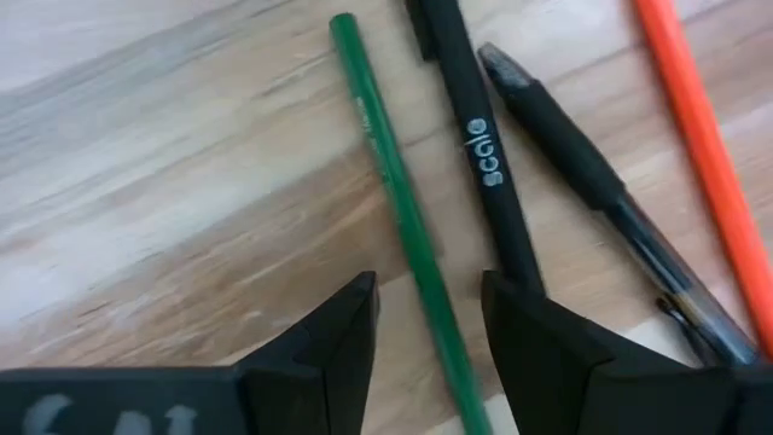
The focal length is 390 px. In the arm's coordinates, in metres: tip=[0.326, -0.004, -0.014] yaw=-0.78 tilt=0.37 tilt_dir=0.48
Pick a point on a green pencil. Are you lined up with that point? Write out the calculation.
Green pencil: at (417, 245)
Spot straight below the gripper: (426, 289)
Error right in the image ≈ -0.003 m
Error up in the image ≈ 0.011 m
Image right, in the arm's axes = (cos(yaw), sin(yaw)) = (cos(-0.78), sin(-0.78)) = (0.711, -0.703)
Image up, in the arm's axes = (-sin(yaw), cos(yaw)) = (0.703, 0.711)
Move = error right × image right + error up × image up = -0.003 × (0.711, -0.703) + 0.011 × (0.703, 0.711) = (0.006, 0.010) m
New position = tip + move = (0.326, -0.004) + (0.006, 0.010) = (0.332, 0.006) m
Length of the move = √(0.006² + 0.010²) = 0.012 m
Lined up (within 0.02 m)? 0.012 < 0.02, so yes
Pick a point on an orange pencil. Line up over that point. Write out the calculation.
Orange pencil: at (744, 248)
Spot straight below the gripper: (426, 289)
Error right in the image ≈ 0.095 m
Error up in the image ≈ 0.011 m
Image right, in the arm's axes = (cos(yaw), sin(yaw)) = (cos(-0.78), sin(-0.78)) = (0.711, -0.703)
Image up, in the arm's axes = (-sin(yaw), cos(yaw)) = (0.703, 0.711)
Move = error right × image right + error up × image up = 0.095 × (0.711, -0.703) + 0.011 × (0.703, 0.711) = (0.075, -0.059) m
New position = tip + move = (0.326, -0.004) + (0.075, -0.059) = (0.401, -0.063) m
Length of the move = √(0.075² + (-0.059)²) = 0.095 m
Already lined up (within 0.02 m)? 0.095 ≥ 0.02, so no
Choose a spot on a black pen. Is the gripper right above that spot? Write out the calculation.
Black pen: at (689, 302)
Spot straight below the gripper: (426, 289)
Error right in the image ≈ 0.076 m
Error up in the image ≈ -0.005 m
Image right, in the arm's axes = (cos(yaw), sin(yaw)) = (cos(-0.78), sin(-0.78)) = (0.711, -0.703)
Image up, in the arm's axes = (-sin(yaw), cos(yaw)) = (0.703, 0.711)
Move = error right × image right + error up × image up = 0.076 × (0.711, -0.703) + (-0.005) × (0.703, 0.711) = (0.051, -0.057) m
New position = tip + move = (0.326, -0.004) + (0.051, -0.057) = (0.377, -0.061) m
Length of the move = √(0.051² + (-0.057)²) = 0.076 m
Lined up (within 0.02 m)? 0.076 ≥ 0.02, so no
